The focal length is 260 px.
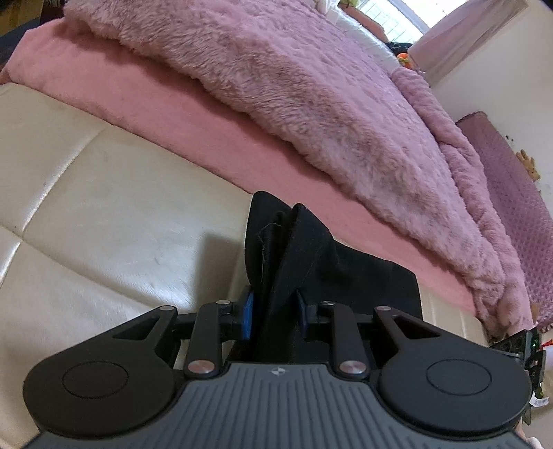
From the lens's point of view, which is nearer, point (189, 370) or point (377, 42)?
point (189, 370)

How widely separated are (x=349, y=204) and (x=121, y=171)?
0.313 metres

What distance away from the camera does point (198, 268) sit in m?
0.221

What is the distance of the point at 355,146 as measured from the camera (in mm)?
339

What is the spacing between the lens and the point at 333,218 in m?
0.356

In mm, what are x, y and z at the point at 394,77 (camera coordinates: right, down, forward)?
(820, -1064, 1415)

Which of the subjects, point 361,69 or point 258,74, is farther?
point 361,69

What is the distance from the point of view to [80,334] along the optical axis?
139mm

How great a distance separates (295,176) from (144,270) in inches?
8.88

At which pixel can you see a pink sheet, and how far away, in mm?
[145,104], 249 mm

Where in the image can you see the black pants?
[297,249]

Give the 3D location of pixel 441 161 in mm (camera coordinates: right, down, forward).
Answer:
(718, -303, 925)

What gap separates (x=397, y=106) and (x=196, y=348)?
42.07 inches

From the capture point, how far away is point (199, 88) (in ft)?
0.910

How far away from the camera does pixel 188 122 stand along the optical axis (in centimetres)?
27.4

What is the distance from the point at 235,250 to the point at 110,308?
0.132m

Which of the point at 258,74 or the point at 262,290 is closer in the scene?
the point at 262,290

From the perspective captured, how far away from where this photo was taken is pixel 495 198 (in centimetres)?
134.0

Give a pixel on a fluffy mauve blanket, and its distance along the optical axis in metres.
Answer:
[311,104], 0.300 metres

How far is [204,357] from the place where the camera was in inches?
2.52

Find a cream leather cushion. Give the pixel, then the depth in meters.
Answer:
[104,214], 0.191 meters
